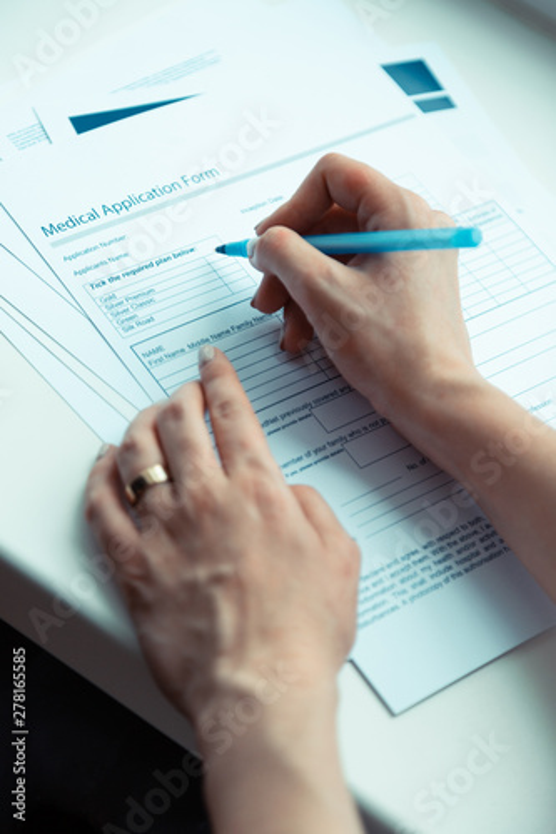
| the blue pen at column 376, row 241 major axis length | 132 millimeters |
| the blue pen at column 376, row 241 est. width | 8 millimeters |
